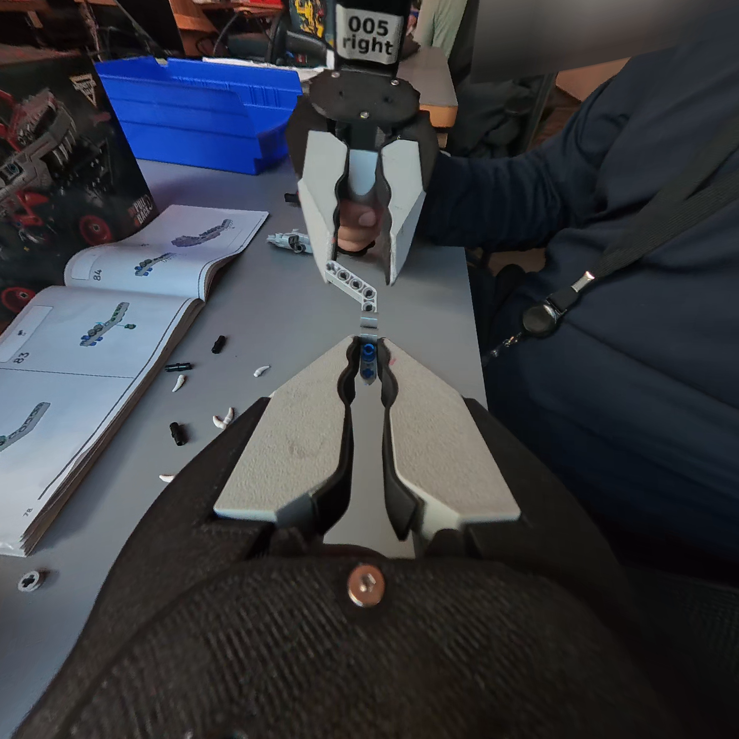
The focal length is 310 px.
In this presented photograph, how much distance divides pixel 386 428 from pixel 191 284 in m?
0.263

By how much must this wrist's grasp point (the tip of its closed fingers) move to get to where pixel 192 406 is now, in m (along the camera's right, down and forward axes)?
(-0.118, 0.040, 0.056)

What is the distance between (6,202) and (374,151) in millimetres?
270

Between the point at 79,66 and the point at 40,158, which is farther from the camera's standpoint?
the point at 79,66

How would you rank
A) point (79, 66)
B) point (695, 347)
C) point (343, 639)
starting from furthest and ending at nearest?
1. point (79, 66)
2. point (695, 347)
3. point (343, 639)

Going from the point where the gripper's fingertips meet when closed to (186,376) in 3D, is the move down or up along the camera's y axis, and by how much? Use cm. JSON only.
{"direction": "down", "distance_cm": 2.0}

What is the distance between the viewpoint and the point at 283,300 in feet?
0.942

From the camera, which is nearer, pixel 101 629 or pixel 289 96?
pixel 101 629

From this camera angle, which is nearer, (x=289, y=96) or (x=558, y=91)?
(x=289, y=96)

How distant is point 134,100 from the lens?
1.422ft

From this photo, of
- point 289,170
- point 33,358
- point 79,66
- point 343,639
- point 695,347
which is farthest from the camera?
point 289,170

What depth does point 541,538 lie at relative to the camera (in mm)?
60

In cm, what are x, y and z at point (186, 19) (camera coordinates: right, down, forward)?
(-149.4, -286.4, 253.6)

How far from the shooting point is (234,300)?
28.3cm

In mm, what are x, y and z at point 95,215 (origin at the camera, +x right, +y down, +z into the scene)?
(-263, -147, 297)

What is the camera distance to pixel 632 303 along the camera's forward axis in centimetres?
22.0

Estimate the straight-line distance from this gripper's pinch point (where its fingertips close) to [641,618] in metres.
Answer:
0.214

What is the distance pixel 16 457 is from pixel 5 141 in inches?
8.96

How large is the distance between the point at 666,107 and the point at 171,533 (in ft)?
1.291

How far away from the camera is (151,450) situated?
0.187 metres

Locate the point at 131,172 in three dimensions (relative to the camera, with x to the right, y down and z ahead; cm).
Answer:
(-25.6, -21.2, 33.3)

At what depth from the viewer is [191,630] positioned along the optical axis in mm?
45

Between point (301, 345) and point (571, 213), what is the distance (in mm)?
365

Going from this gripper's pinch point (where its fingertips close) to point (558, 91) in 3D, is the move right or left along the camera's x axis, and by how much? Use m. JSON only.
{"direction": "right", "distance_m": 2.320}

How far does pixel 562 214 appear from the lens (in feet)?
1.243

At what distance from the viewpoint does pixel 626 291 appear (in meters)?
0.225

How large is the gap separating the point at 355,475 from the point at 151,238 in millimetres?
349
